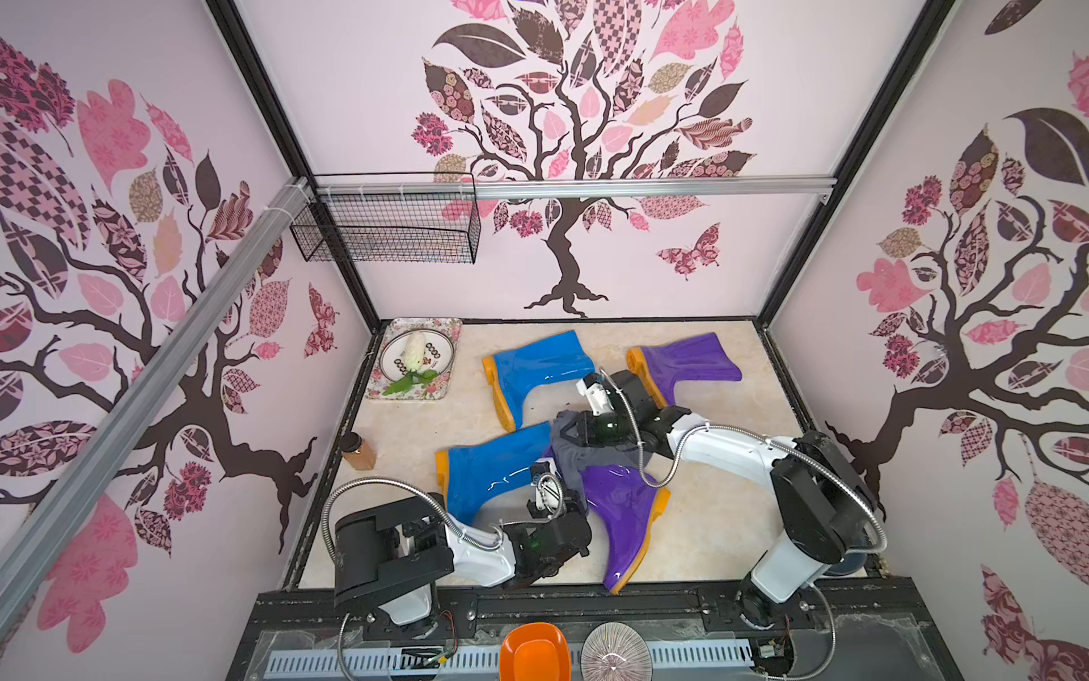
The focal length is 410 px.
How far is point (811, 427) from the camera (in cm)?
106.0
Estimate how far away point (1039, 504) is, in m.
0.58
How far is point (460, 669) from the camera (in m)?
0.70
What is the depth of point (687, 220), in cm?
104.1
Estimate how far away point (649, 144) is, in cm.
89.4
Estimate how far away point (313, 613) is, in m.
0.76
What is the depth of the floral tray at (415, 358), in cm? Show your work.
Opposite edges: (375, 358), (455, 358)
Real size ≈ 21.5 cm
Apparent size = 455 - 375 = 80 px
Distance = focal length * real size / apparent size = 410 * 21.5 / 80 = 110.2 cm
